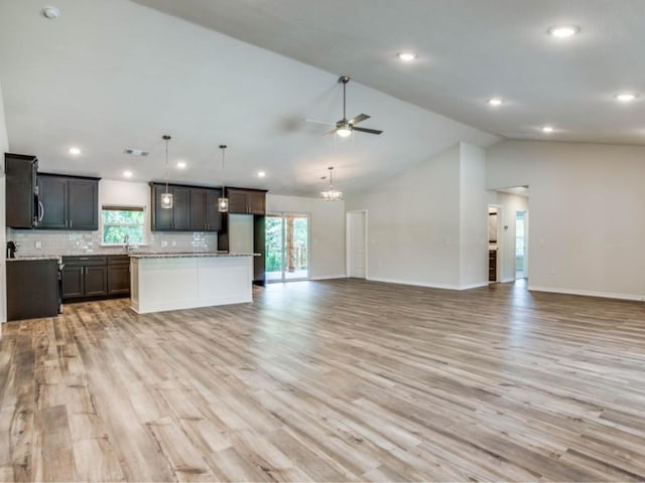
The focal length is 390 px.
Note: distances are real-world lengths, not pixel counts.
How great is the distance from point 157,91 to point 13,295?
148 inches

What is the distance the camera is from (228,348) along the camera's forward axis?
427 centimetres

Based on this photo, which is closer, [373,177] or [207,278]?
[207,278]

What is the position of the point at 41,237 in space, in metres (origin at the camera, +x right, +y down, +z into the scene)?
(-5.44, -0.07, 7.50)

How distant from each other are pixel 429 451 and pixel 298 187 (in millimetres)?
8562

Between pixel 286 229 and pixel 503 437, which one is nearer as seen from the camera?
pixel 503 437

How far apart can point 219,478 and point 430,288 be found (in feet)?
26.0

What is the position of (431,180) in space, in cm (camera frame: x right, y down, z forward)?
(268, -149, 948)

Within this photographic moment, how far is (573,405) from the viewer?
2.82 m

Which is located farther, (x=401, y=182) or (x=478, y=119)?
(x=401, y=182)

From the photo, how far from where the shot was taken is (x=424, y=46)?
3496mm

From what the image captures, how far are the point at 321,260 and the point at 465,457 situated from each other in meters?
9.36

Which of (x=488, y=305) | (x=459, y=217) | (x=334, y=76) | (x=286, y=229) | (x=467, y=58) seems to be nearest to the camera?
(x=467, y=58)

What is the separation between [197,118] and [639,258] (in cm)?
842

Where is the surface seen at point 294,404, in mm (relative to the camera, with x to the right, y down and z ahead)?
(-204, 1197, 2846)

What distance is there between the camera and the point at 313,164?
8.72 m

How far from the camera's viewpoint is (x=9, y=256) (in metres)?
6.47

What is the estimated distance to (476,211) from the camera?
9383mm

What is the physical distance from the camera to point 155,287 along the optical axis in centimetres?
645

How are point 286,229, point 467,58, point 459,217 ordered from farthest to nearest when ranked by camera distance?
point 286,229
point 459,217
point 467,58

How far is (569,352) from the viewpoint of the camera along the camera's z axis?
4.05 metres

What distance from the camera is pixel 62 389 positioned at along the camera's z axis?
10.2 ft

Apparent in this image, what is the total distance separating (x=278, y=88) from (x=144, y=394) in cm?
436
